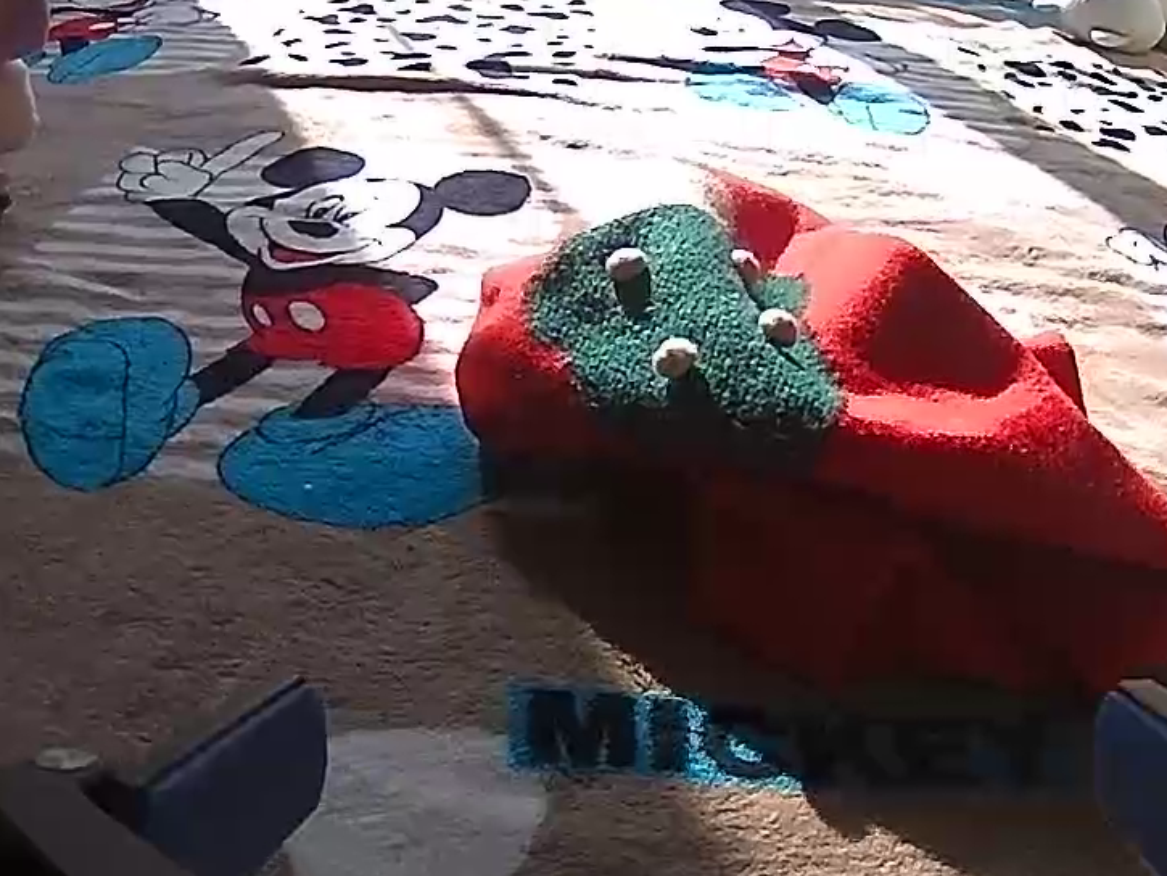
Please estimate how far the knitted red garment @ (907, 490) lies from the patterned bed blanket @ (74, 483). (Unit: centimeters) The estimated distance from the patterned bed blanket @ (74, 483) to the knitted red garment @ (907, 490) is 28.8 centimeters.
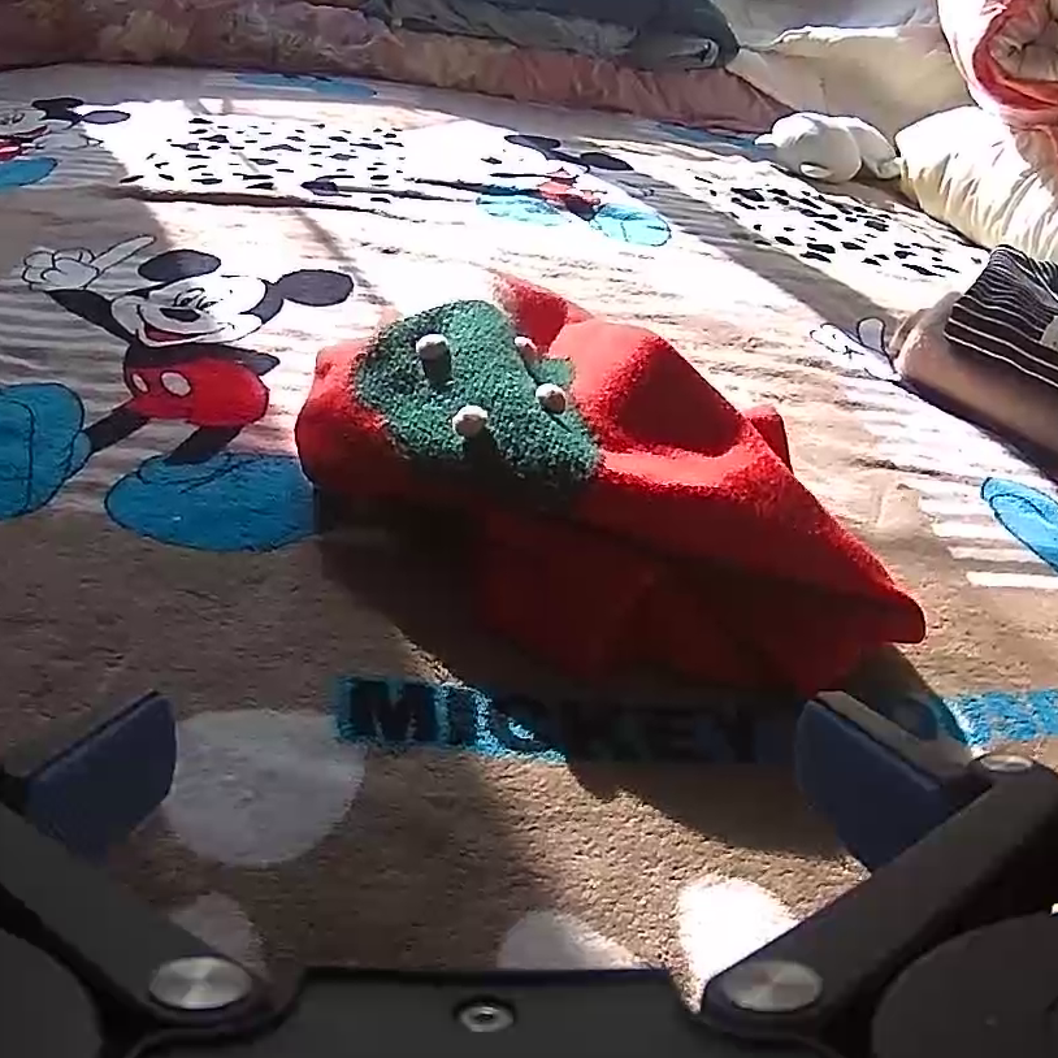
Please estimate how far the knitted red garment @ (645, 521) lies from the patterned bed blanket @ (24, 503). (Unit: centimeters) The estimated distance from the patterned bed blanket @ (24, 503) to the knitted red garment @ (645, 521) is 27.5 centimeters.
